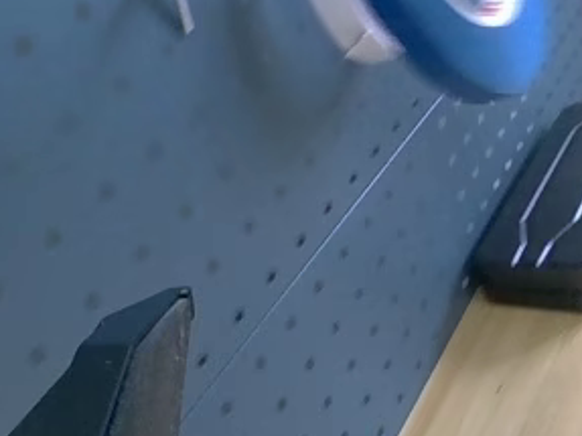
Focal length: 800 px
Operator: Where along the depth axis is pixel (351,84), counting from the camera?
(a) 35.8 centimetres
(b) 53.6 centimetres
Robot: a
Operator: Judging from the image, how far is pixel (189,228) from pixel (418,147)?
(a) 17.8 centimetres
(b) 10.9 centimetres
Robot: a
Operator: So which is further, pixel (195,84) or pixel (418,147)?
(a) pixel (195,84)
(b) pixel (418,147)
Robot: b
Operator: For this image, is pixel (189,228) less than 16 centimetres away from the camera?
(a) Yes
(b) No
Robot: b
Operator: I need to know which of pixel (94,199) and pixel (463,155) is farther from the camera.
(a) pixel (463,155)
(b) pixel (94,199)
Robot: a
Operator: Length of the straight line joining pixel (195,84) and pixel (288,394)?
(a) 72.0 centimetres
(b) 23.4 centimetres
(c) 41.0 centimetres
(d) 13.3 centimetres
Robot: d
